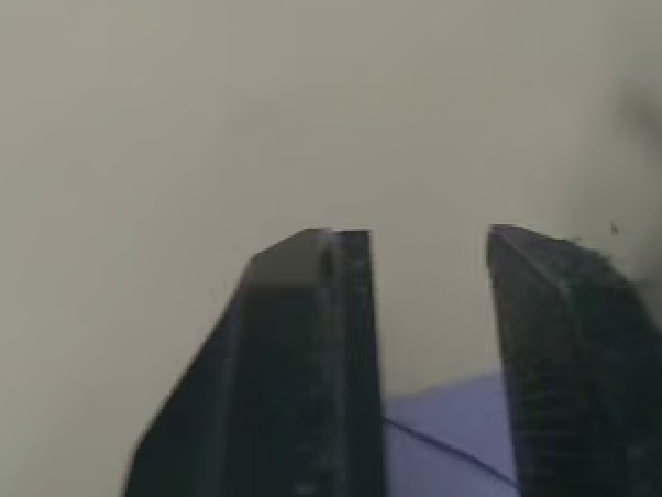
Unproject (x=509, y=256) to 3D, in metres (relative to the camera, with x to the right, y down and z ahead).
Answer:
(0.018, 0.001, 0.087)

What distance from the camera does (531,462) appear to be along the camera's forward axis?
0.07m

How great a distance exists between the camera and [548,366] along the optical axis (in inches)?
2.84

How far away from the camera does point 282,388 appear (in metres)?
0.07

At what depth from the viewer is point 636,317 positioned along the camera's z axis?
0.234 ft

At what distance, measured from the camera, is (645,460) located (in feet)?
0.20

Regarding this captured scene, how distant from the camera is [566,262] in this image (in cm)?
8.1

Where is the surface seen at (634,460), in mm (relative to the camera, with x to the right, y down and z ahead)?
(21, 15, 61)

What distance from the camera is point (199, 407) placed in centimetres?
6.6

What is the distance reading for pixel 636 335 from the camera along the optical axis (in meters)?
0.07

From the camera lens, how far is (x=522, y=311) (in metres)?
0.08

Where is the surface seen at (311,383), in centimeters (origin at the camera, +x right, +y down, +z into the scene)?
(-0.1, 1.0, 6.6)
